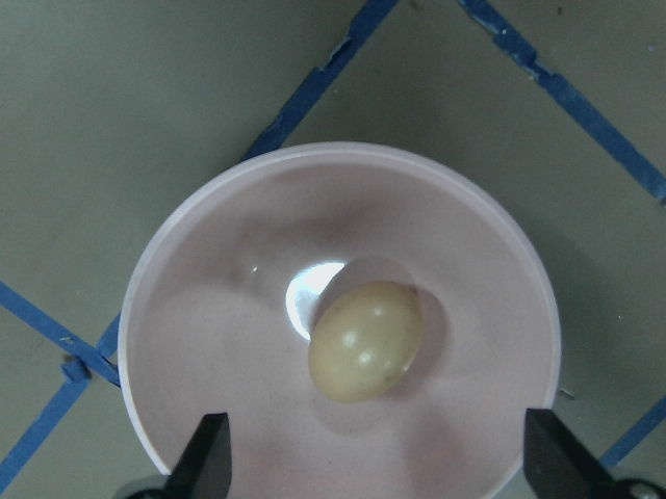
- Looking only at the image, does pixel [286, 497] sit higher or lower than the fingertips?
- lower
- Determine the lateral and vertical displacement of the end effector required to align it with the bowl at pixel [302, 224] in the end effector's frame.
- left: 1.1 inches, up: 2.5 inches
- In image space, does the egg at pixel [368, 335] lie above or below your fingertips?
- above
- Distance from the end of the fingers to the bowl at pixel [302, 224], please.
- 3.4 inches
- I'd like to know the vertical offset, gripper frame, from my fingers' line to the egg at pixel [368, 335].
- up: 0.8 inches
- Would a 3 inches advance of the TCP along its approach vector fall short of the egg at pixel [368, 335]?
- no
